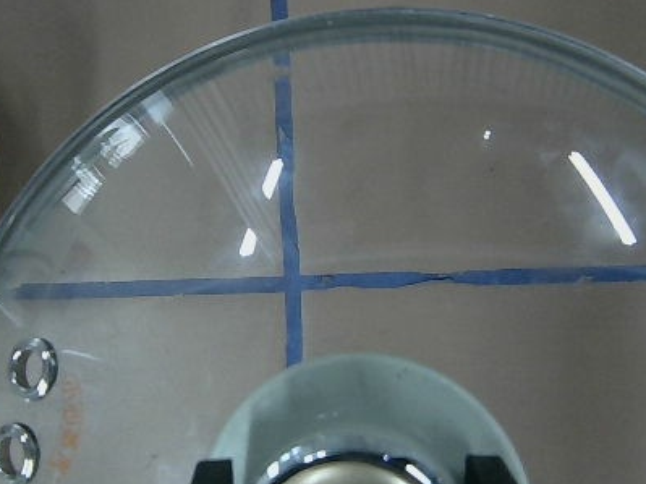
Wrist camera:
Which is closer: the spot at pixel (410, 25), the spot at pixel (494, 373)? the spot at pixel (410, 25)
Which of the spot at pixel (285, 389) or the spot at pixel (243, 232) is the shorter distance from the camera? the spot at pixel (285, 389)
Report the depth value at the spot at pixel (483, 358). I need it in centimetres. 46.1 cm
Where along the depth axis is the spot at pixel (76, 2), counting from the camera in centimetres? 44.7 cm
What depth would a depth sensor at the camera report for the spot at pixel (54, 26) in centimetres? 44.9 cm
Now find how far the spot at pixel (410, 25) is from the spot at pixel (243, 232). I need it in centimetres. 25.0 cm
